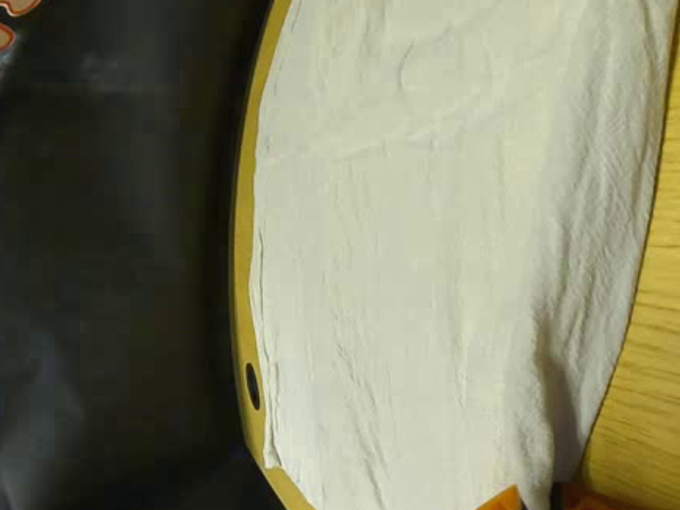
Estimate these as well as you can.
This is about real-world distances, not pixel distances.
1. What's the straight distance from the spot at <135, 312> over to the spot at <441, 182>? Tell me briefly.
My estimate is 0.430 m.
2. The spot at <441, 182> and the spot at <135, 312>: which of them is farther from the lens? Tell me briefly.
The spot at <135, 312> is the farther one.
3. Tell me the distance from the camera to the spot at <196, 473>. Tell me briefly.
Depth: 0.523 m.
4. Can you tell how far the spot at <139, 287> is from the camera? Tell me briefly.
Roughly 0.499 m.
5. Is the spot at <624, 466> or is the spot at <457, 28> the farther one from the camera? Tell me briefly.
The spot at <457, 28> is farther.
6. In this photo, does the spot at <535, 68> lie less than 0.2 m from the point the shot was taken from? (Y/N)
Y
